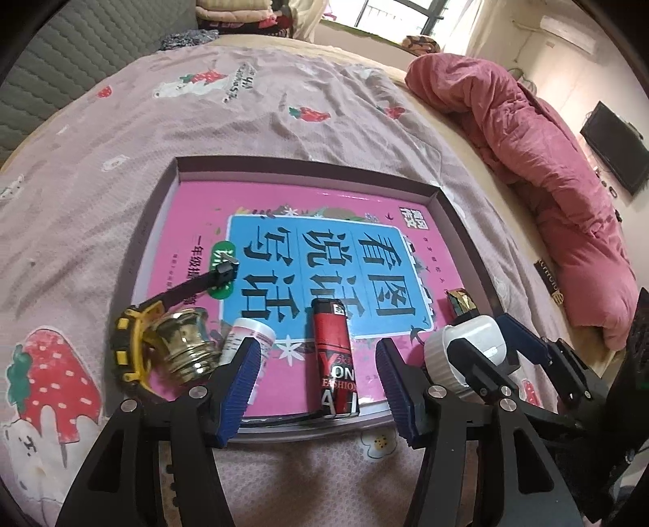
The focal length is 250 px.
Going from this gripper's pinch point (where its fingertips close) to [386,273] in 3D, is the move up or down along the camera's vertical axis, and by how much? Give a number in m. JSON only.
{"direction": "up", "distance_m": 0.039}

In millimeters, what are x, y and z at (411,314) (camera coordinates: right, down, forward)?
(76, 31, 199)

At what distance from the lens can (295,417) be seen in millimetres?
126

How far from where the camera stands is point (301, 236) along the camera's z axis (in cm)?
21.3

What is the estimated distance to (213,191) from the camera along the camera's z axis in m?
0.217

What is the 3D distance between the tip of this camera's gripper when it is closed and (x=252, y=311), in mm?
61

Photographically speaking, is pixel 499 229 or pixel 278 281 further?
pixel 499 229

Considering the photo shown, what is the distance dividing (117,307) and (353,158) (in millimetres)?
327

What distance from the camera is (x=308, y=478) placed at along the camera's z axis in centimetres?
12.5

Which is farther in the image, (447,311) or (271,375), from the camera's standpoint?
(447,311)

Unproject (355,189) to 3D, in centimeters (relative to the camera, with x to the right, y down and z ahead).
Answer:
(3.9, -9.8, 26.5)

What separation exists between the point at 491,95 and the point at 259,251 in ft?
2.760

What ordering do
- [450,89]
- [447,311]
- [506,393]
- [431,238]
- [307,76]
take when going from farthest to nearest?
[450,89], [307,76], [431,238], [447,311], [506,393]

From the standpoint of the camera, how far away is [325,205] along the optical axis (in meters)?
0.244

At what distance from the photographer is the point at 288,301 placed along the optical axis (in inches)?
7.02

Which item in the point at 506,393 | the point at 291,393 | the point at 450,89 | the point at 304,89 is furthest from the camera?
the point at 450,89

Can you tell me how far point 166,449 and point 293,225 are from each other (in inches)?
7.97

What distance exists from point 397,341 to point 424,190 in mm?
195

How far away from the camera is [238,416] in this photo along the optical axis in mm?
79

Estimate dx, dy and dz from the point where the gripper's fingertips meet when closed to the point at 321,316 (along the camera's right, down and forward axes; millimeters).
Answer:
(1, -10, 33)

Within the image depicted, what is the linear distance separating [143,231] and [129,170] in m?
0.130

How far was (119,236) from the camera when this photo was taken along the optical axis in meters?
0.165

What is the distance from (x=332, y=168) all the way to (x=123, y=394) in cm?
26.3

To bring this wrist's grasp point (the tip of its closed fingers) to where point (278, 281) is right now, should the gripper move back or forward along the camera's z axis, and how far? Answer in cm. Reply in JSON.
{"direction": "forward", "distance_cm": 5.5}

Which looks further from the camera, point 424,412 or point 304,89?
point 304,89

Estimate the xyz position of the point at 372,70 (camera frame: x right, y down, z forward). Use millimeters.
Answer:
(165, -664, 585)

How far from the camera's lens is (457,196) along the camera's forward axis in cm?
36.2
